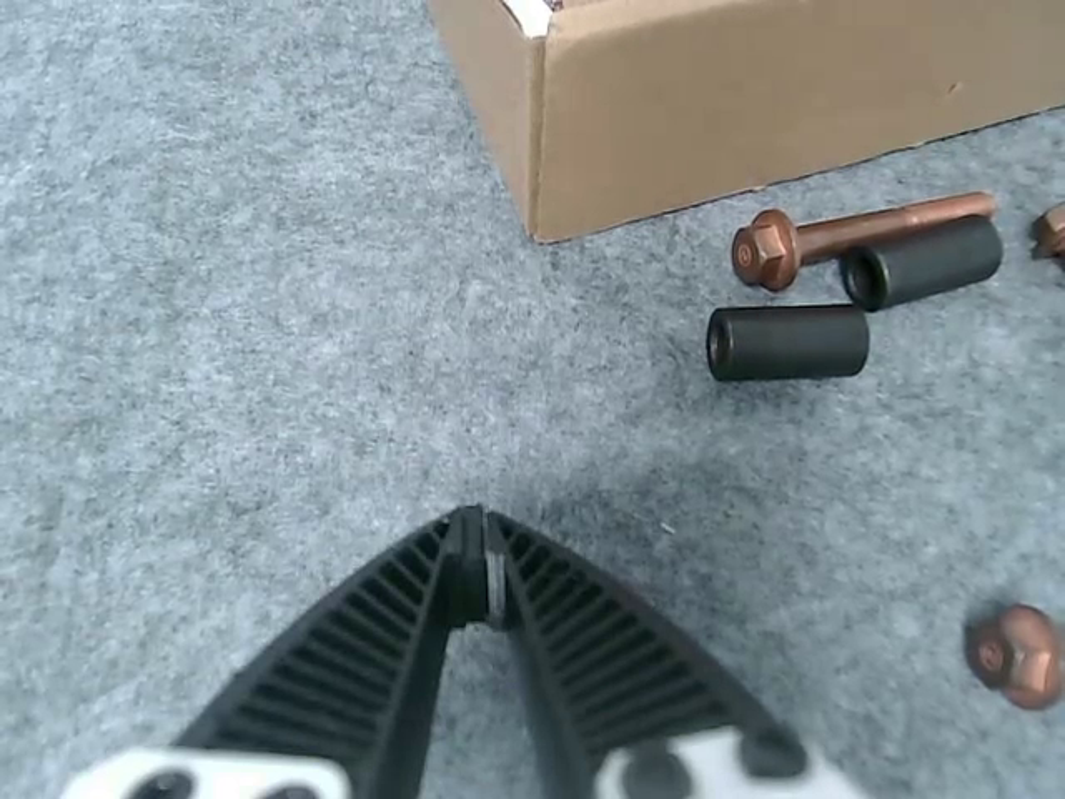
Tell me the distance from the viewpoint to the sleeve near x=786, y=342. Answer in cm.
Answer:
Looks like 18 centimeters.
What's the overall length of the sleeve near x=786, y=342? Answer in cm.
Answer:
Estimated 4 centimeters.
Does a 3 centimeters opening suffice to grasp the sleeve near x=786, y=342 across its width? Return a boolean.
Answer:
True
